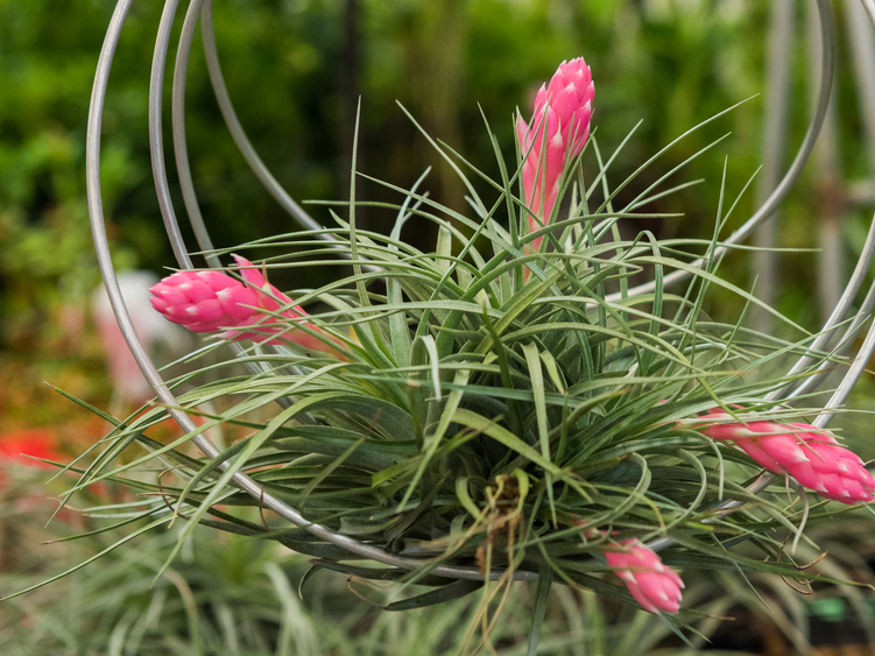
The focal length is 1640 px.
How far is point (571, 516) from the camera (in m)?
0.463
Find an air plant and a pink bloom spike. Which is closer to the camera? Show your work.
Air plant: at (495, 393), depth ≈ 45.4 cm
Pink bloom spike: at (554, 138), depth ≈ 51.1 cm
Comparison: 45.4 < 51.1
Closer: air plant
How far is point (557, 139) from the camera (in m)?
0.512
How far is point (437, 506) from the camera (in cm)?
47.8
